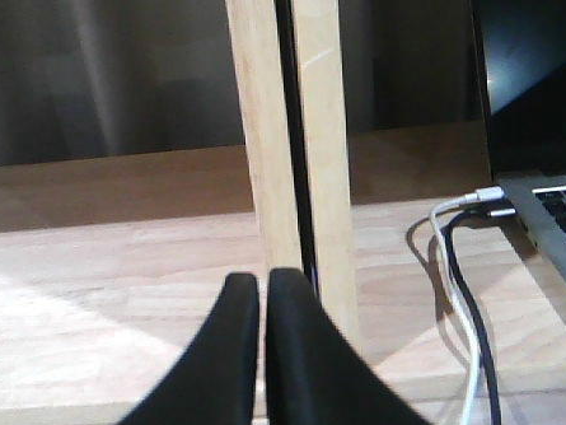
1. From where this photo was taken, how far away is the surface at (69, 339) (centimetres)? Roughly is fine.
Roughly 37 centimetres
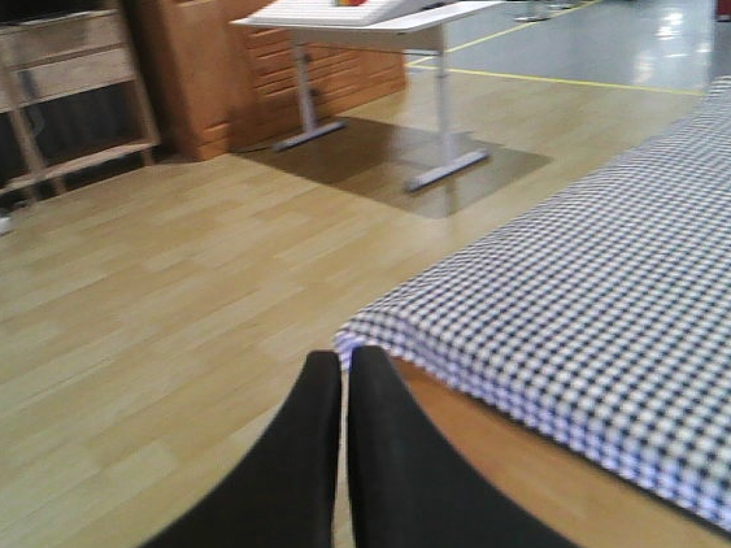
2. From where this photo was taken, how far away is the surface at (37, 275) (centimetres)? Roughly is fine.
Roughly 236 centimetres
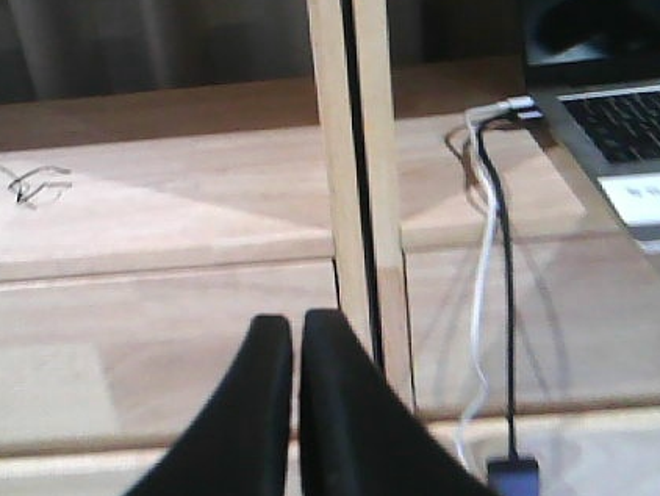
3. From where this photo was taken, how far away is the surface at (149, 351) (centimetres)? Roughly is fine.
Roughly 52 centimetres
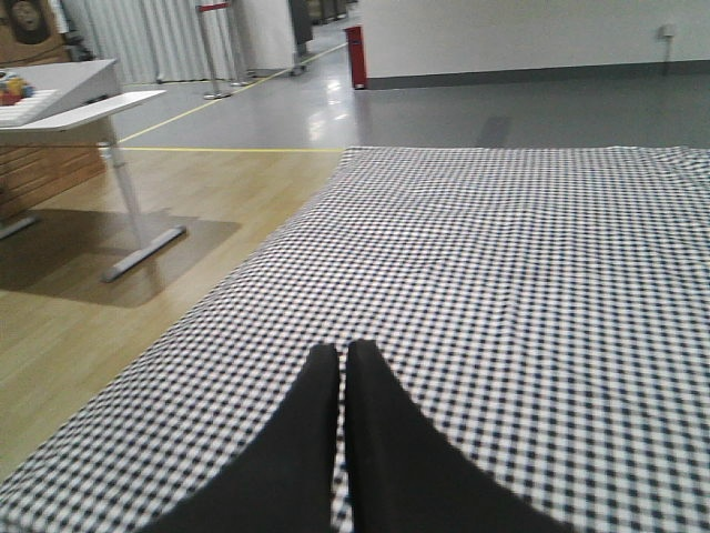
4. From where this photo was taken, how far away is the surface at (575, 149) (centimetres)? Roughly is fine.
Roughly 156 centimetres
